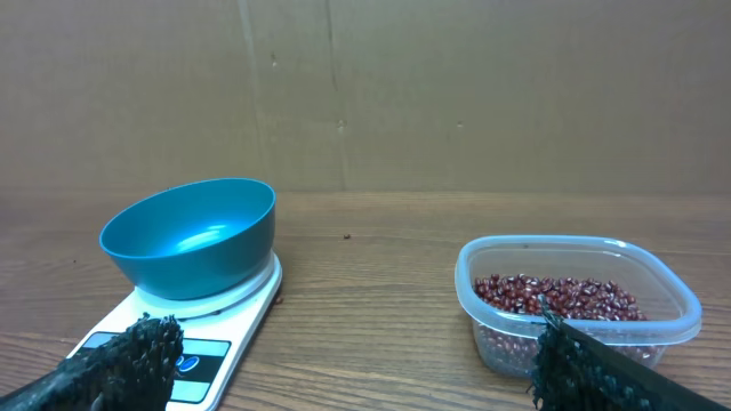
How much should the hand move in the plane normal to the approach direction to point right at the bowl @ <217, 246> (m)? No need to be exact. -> left by 0.12 meters; down by 0.09 meters
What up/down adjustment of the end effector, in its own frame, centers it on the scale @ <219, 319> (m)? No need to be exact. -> down by 0.17 meters
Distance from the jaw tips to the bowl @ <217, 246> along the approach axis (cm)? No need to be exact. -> 20 centimeters
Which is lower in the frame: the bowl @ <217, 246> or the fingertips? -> the fingertips
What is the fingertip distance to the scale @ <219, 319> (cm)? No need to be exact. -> 29 centimeters
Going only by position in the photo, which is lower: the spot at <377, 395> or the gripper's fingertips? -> the spot at <377, 395>
